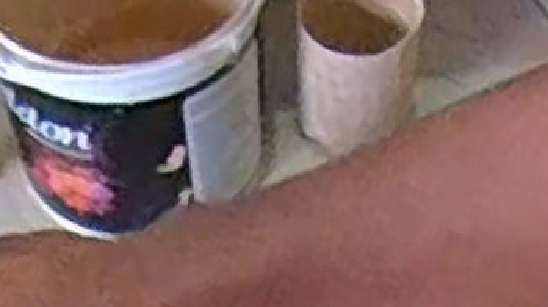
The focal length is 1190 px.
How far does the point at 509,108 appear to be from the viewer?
0.38 meters

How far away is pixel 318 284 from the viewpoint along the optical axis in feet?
1.32

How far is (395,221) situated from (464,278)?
3.1 cm

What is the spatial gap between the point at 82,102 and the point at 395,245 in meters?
0.36

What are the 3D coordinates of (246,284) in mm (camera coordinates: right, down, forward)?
(-9, 45, 410)

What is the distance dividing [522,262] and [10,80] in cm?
40.8

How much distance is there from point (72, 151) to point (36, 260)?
321 mm

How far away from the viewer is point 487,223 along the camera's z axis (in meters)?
0.37

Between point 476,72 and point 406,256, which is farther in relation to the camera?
point 476,72

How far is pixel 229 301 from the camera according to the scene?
0.41 m

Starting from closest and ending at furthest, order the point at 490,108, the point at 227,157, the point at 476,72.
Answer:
the point at 490,108 → the point at 227,157 → the point at 476,72

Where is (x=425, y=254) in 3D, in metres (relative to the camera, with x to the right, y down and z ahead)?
(0.050, 0.033, 0.388)

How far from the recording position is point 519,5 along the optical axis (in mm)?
987

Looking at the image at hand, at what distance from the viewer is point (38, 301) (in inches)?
16.84

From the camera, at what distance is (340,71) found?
78.9 cm

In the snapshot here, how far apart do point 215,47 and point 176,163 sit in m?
0.10

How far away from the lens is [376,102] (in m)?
0.81

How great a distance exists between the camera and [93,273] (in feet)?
1.40

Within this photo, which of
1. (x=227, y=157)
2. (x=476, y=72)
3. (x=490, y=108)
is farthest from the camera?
(x=476, y=72)

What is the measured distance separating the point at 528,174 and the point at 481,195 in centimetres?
1.6

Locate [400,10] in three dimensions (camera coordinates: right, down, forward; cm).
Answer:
(8.8, -10.1, 83.4)

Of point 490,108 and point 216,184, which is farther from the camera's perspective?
point 216,184

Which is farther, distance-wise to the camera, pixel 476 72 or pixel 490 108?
pixel 476 72
